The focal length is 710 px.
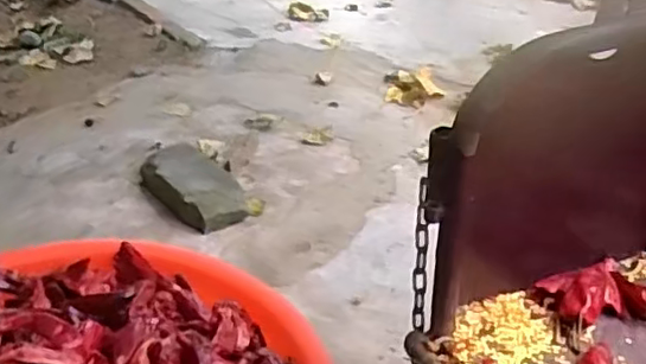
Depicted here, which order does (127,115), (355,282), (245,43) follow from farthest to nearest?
(245,43), (127,115), (355,282)

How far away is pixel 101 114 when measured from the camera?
1.59 metres

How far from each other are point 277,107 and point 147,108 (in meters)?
0.30

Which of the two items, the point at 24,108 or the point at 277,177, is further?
the point at 24,108

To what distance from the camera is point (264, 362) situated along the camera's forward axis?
0.72 m

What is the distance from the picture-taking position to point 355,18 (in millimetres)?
2132

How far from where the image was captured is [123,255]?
864 millimetres

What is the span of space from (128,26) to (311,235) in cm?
96.3

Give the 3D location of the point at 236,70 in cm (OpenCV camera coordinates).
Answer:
(-22.0, -28.3, 180.5)

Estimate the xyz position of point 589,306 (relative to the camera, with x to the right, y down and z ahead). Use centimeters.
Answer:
(19.7, 9.2, 52.8)

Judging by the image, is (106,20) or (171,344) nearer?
(171,344)

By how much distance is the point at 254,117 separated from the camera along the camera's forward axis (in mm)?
1637

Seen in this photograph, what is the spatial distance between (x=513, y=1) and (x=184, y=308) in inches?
76.64

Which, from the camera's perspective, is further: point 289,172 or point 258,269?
point 289,172

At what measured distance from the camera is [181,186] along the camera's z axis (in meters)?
1.27

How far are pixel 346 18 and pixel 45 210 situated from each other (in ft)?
3.77

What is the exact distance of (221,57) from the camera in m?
1.85

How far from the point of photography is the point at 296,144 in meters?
1.53

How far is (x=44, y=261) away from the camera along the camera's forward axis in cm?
89.5

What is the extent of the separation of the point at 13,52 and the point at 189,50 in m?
0.45

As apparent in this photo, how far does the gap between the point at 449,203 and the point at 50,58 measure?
155.0cm

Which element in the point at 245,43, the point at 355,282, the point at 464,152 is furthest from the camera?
the point at 245,43

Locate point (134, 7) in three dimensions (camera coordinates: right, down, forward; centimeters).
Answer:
(-53.5, -49.4, 201.7)
